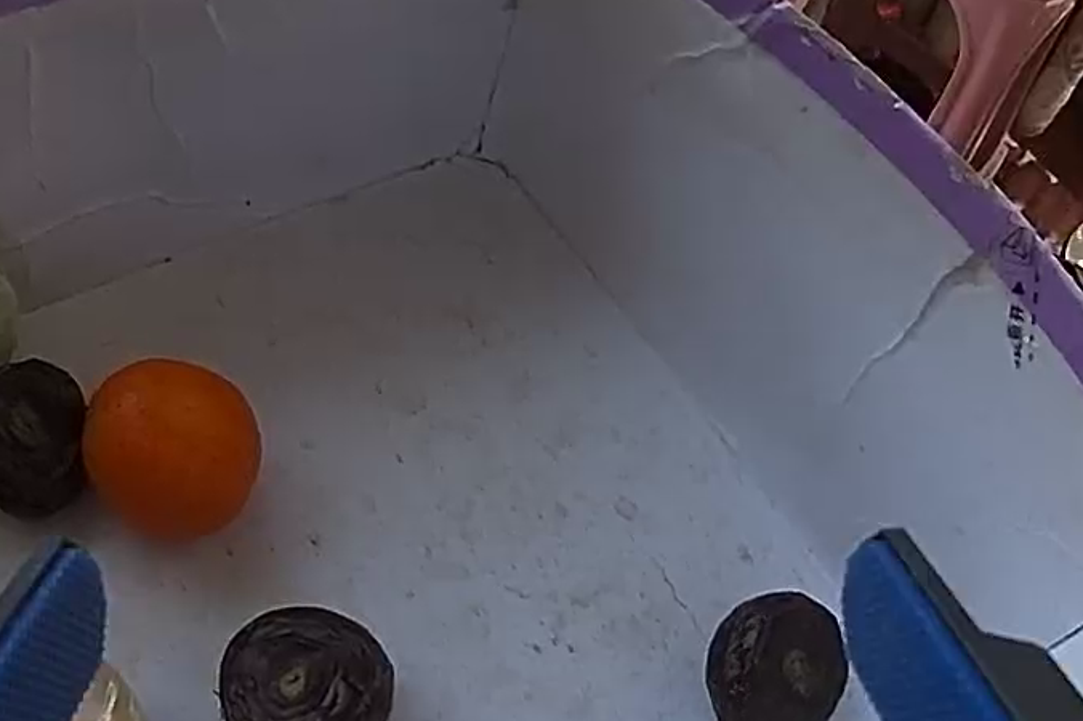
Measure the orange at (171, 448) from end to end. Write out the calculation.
Physical span ≈ 4.3 cm
Opposite edges: (156, 537), (186, 362)
Apparent span = √((186 − 156)² + (537 − 362)²) = 178 px
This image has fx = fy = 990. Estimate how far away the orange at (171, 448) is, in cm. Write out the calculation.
Depth = focal length × physical span ÷ apparent span = 990 × 4.3 ÷ 178 = 23.9 cm
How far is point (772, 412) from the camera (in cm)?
27.1
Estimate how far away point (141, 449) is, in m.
0.220
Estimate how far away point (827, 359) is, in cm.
25.0
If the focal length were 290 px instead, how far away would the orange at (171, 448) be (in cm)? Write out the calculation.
Depth = focal length × physical span ÷ apparent span = 290 × 4.3 ÷ 178 = 7.0 cm
